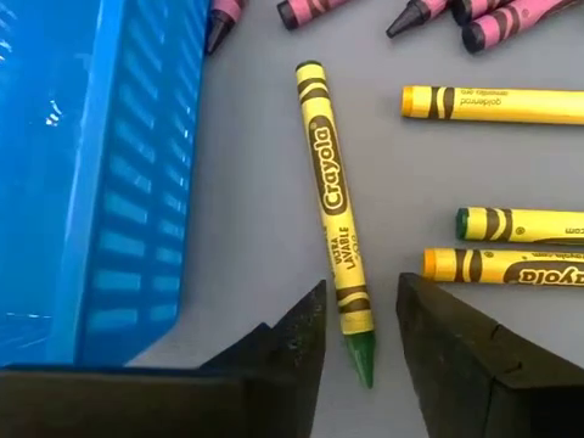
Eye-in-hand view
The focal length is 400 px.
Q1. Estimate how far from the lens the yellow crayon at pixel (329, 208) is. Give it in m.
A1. 0.107

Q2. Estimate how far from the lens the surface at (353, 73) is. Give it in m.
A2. 0.116

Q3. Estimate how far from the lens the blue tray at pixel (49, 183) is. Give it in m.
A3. 0.129

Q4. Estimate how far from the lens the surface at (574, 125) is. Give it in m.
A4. 0.101

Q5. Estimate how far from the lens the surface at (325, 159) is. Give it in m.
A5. 0.110

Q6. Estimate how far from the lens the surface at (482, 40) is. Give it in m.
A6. 0.107

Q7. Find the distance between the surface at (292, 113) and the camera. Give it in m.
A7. 0.118

